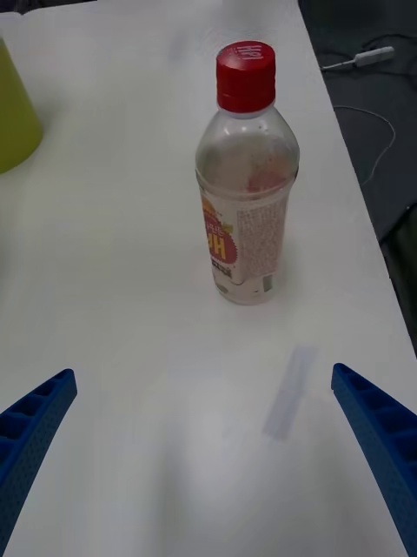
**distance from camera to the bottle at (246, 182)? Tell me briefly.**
The bottle at (246, 182) sits about 204mm away.

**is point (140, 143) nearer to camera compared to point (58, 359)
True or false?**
false

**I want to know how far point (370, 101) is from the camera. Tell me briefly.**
I'd say 1760mm.

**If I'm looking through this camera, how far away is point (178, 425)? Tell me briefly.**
That's 281mm.

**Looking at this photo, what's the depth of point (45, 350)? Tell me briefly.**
Maybe 328mm.

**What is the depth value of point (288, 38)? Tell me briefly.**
Its depth is about 573mm.

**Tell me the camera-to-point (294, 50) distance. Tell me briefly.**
Close to 554mm.

